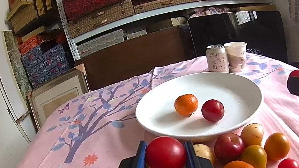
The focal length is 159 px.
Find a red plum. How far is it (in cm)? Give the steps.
Pixel: (212, 110)
Edges: (208, 121), (217, 100)
Size in the image = sqrt((217 - 208)^2 + (121 - 100)^2) = 23 px
Physical size ≈ 3.7 cm
Distance from the camera = focal length * physical size / size in the image = 159 * 3.7 / 23 = 25.6 cm
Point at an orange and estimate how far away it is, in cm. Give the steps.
Pixel: (186, 104)
Edges: (177, 112), (194, 96)
Size in the image = sqrt((194 - 177)^2 + (112 - 96)^2) = 23 px
Physical size ≈ 4.4 cm
Distance from the camera = focal length * physical size / size in the image = 159 * 4.4 / 23 = 30.4 cm
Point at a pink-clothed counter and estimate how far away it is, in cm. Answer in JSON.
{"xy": [84, 133], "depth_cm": 35.6}
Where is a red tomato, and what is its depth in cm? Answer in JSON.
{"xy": [166, 155], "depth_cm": 10.4}
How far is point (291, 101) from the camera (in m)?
0.249
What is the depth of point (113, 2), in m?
0.922
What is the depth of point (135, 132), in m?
0.308
